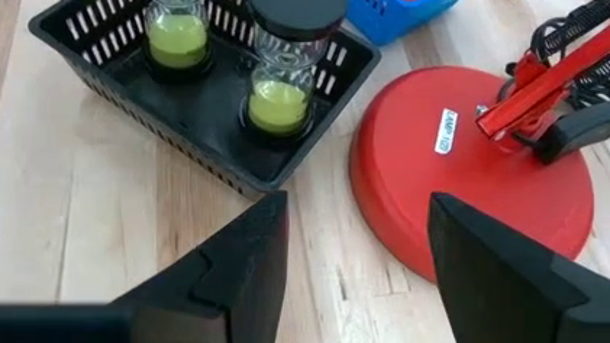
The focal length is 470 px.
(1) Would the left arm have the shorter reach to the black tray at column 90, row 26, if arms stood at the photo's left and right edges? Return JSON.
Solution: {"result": "yes"}
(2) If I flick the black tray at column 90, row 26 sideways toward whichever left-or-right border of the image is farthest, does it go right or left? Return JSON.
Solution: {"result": "right"}
